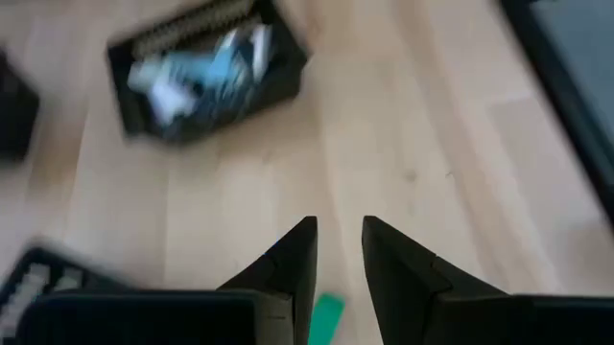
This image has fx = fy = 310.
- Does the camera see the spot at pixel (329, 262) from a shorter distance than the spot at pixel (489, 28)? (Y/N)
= Y
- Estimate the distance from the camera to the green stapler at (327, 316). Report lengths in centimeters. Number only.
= 20
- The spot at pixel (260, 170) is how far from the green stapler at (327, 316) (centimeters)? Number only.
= 13
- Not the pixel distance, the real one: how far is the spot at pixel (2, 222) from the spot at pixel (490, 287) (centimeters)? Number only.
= 38
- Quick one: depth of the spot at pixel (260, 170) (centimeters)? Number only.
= 27
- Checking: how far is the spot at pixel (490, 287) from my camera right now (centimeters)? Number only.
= 6
